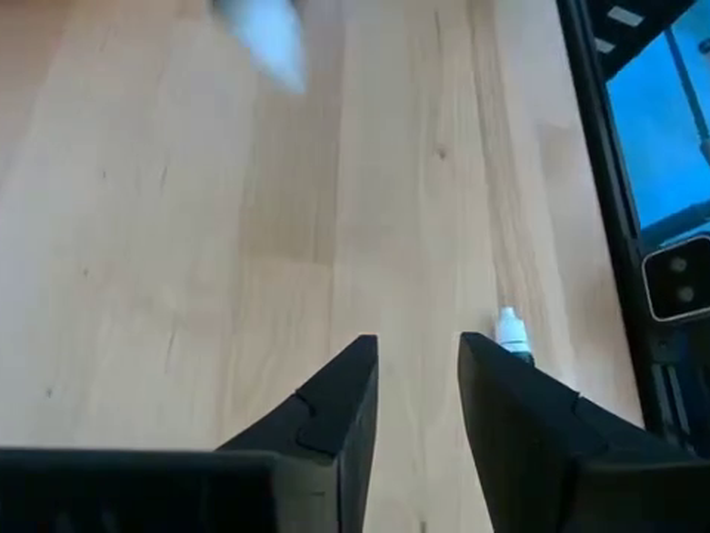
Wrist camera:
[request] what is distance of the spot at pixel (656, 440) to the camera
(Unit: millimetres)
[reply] 60
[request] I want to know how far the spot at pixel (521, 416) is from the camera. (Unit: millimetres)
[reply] 69
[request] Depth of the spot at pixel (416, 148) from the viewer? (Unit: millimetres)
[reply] 281
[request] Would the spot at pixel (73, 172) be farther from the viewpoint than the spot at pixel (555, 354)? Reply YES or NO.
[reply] NO
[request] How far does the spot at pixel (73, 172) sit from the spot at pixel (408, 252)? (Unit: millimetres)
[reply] 158
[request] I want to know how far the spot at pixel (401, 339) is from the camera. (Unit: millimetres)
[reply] 227
